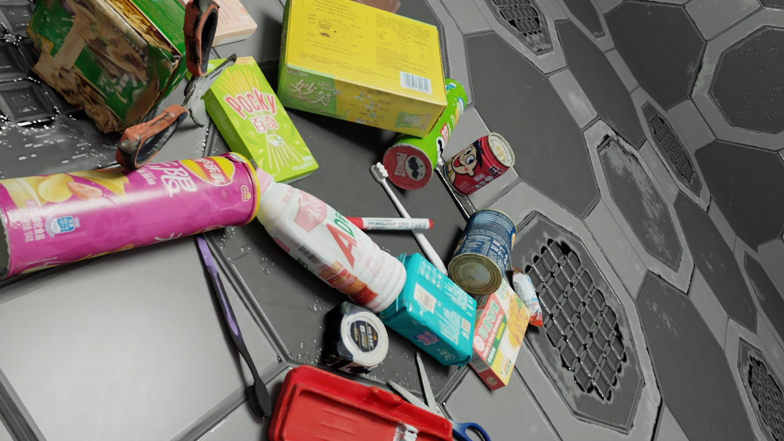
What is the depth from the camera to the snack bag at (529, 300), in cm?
86.6
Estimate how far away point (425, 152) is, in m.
0.807
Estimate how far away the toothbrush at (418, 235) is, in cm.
75.8
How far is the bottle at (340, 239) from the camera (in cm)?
59.4
